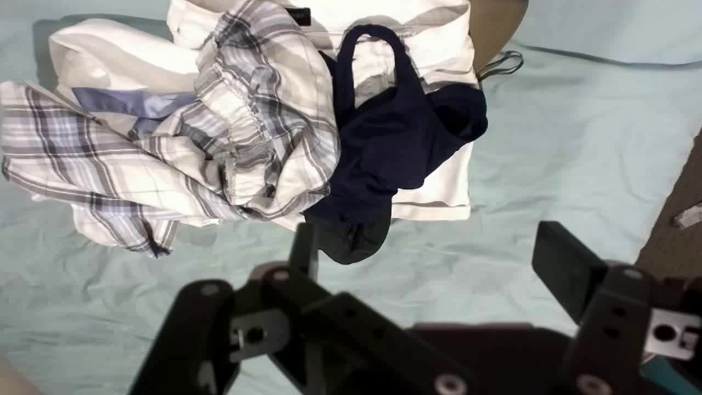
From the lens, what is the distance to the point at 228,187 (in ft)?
1.47

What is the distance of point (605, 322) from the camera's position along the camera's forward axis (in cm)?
8.9

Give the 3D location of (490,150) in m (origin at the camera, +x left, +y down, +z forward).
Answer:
(-0.203, -0.073, 0.597)

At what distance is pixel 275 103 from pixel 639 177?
0.55 m

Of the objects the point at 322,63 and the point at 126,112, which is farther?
the point at 126,112

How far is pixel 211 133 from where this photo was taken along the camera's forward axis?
49.1cm

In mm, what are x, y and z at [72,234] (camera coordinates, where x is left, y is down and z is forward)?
(530, 67, 759)

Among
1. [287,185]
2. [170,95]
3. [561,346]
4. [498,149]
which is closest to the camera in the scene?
[561,346]

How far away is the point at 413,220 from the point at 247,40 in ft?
1.30

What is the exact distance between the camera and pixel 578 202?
642mm

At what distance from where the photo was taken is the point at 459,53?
1.562 ft

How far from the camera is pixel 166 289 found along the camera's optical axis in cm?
84.9

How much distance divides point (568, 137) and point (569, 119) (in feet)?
0.09

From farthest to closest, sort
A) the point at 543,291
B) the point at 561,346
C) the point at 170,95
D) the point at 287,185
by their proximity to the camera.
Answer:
the point at 543,291 > the point at 170,95 > the point at 287,185 > the point at 561,346

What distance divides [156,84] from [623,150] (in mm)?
643

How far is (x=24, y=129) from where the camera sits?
438 millimetres

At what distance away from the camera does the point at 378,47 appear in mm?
486

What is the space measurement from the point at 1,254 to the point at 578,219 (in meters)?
1.09

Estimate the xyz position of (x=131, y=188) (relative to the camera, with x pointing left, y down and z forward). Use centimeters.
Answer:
(26.1, -1.2, 47.3)

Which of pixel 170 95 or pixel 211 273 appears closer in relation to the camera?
pixel 170 95

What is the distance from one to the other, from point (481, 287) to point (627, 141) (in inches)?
14.06

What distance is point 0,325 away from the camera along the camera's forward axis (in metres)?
0.97

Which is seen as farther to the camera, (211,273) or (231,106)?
(211,273)
